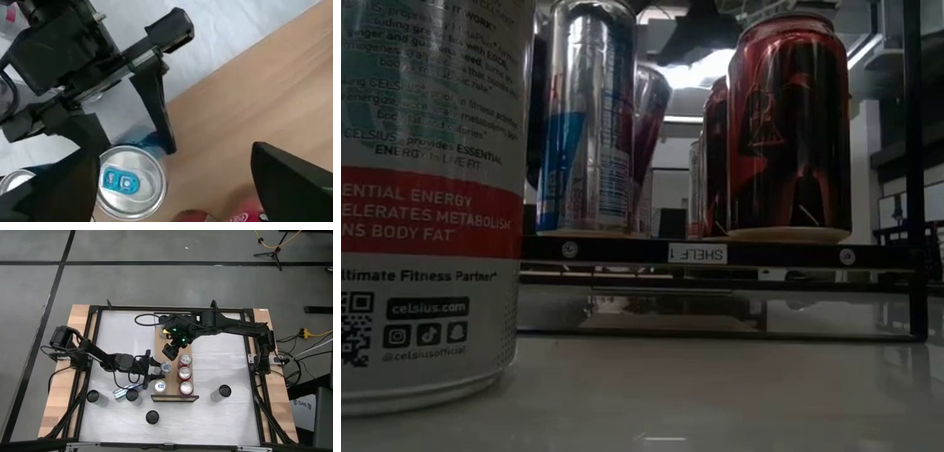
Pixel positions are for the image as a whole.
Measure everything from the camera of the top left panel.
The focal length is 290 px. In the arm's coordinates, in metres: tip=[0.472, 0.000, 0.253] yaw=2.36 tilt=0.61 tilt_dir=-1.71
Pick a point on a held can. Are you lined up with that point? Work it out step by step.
Held can: pixel (128, 184)
Where the gripper would land, going straight down: (235, 150)
Gap right in the picture ≈ -0.055 m
Gap up in the picture ≈ -0.020 m
Picture right, in the arm's axes = (cos(yaw), sin(yaw)) = (cos(2.36), sin(2.36)) = (-0.710, 0.704)
Picture up, in the arm's axes = (-sin(yaw), cos(yaw)) = (-0.704, -0.710)
Move = gap right * picture right + gap up * picture up = -0.055 * (-0.710, 0.704) + (-0.020) * (-0.704, -0.710) = (0.053, -0.025) m
Goal = tip + move = (0.472, 0.000) + (0.053, -0.025) = (0.525, -0.025) m
Length of the move = sqrt(0.053^2 + (-0.025)^2) = 0.059 m
Lined up (within 0.02 m)? 0.059 >= 0.02, so no
